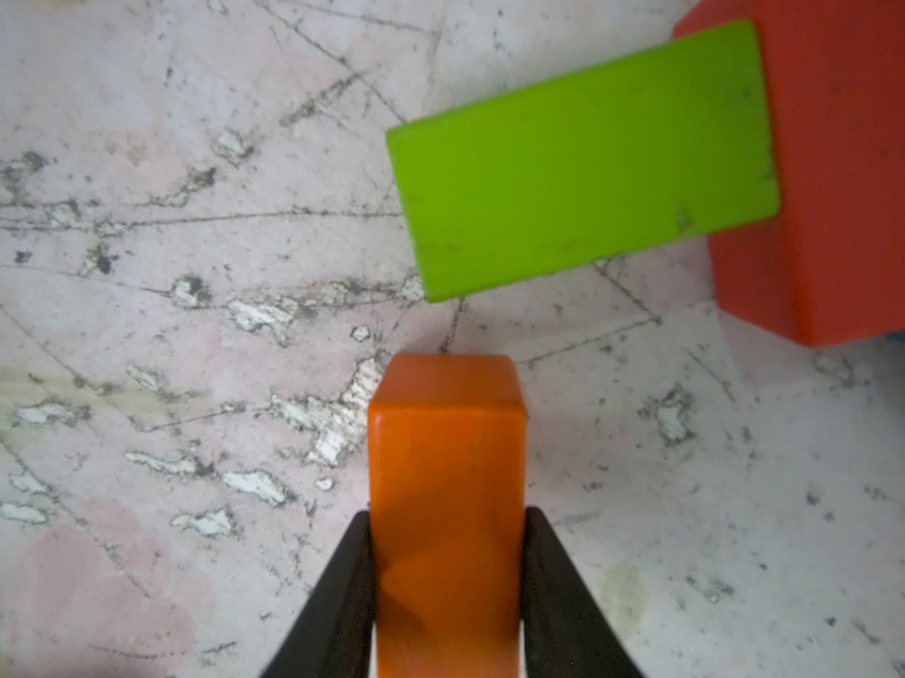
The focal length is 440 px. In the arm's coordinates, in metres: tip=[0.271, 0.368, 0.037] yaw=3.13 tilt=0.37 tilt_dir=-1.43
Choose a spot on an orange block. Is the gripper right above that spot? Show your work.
Orange block: pixel (446, 438)
Spot straight below the gripper: (444, 538)
Gap right in the picture ≈ 0.000 m
Gap up in the picture ≈ 0.026 m
Picture right, in the arm's axes = (cos(yaw), sin(yaw)) = (cos(3.13), sin(3.13)) = (-1.000, 0.012)
Picture up, in the arm's axes = (-sin(yaw), cos(yaw)) = (-0.012, -1.000)
Move = gap right × picture right + gap up × picture up = 0.000 × (-1.000, 0.012) + 0.026 × (-0.012, -1.000) = (0.000, -0.026) m
Target = tip + move = (0.271, 0.368) + (0.000, -0.026) = (0.271, 0.342) m
Distance to move = √(0.000² + (-0.026)²) = 0.026 m
Lined up (within 0.02 m)? 0.026 ≥ 0.02, so no
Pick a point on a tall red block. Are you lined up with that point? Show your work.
Tall red block: pixel (854, 123)
Spot straight below the gripper: (444, 538)
Gap right in the picture ≈ 0.062 m
Gap up in the picture ≈ 0.077 m
Picture right, in the arm's axes = (cos(yaw), sin(yaw)) = (cos(3.13), sin(3.13)) = (-1.000, 0.012)
Picture up, in the arm's axes = (-sin(yaw), cos(yaw)) = (-0.012, -1.000)
Move = gap right × picture right + gap up × picture up = 0.062 × (-1.000, 0.012) + 0.077 × (-0.012, -1.000) = (-0.063, -0.076) m
Target = tip + move = (0.271, 0.368) + (-0.063, -0.076) = (0.208, 0.292) m
Distance to move = √((-0.063)² + (-0.076)²) = 0.099 m
Lined up (within 0.02 m)? 0.099 ≥ 0.02, so no
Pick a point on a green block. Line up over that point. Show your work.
Green block: pixel (581, 165)
Spot straight below the gripper: (444, 538)
Gap right in the picture ≈ 0.022 m
Gap up in the picture ≈ 0.071 m
Picture right, in the arm's axes = (cos(yaw), sin(yaw)) = (cos(3.13), sin(3.13)) = (-1.000, 0.012)
Picture up, in the arm's axes = (-sin(yaw), cos(yaw)) = (-0.012, -1.000)
Move = gap right × picture right + gap up × picture up = 0.022 × (-1.000, 0.012) + 0.071 × (-0.012, -1.000) = (-0.023, -0.071) m
Target = tip + move = (0.271, 0.368) + (-0.023, -0.071) = (0.248, 0.297) m
Distance to move = √((-0.023)² + (-0.071)²) = 0.075 m
Lined up already (within 0.02 m)? 0.075 ≥ 0.02, so no
